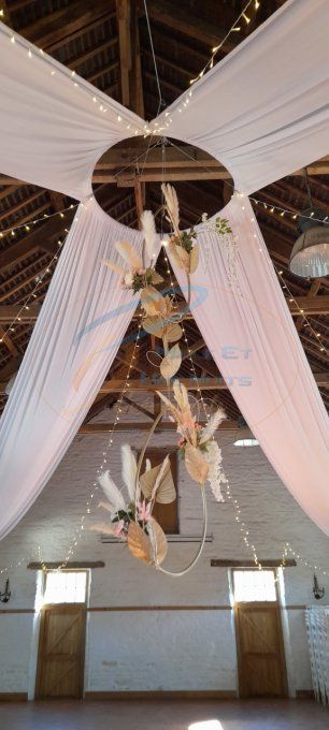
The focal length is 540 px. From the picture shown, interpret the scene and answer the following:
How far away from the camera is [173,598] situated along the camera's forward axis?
28.7 feet

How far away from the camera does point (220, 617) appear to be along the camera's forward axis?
8.62 metres

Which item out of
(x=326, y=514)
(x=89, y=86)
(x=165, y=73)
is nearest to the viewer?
(x=89, y=86)

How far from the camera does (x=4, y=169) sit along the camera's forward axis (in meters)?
2.53

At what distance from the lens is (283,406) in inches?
117

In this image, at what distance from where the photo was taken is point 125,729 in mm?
6297

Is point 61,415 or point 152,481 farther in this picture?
point 61,415

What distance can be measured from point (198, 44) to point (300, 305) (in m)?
2.63

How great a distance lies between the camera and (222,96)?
2.20m

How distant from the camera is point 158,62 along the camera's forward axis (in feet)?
13.8

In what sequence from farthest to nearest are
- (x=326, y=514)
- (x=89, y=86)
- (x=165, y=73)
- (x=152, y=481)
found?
1. (x=165, y=73)
2. (x=326, y=514)
3. (x=89, y=86)
4. (x=152, y=481)

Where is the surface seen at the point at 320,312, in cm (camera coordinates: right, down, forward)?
(161, -54, 553)

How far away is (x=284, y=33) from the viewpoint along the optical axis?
1.86m

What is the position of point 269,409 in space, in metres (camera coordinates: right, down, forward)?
(0.58, 0.25, 2.99)

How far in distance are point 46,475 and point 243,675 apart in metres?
7.06

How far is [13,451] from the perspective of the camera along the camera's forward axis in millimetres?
2988

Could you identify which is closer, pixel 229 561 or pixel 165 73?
pixel 165 73

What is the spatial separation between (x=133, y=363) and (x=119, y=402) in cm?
76

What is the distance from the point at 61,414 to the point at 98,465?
22.3 ft

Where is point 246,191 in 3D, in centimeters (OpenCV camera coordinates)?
(47, -99, 307)

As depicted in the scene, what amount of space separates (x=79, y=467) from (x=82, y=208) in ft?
23.1

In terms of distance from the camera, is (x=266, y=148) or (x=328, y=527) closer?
(x=266, y=148)

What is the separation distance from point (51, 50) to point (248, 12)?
53.4 inches
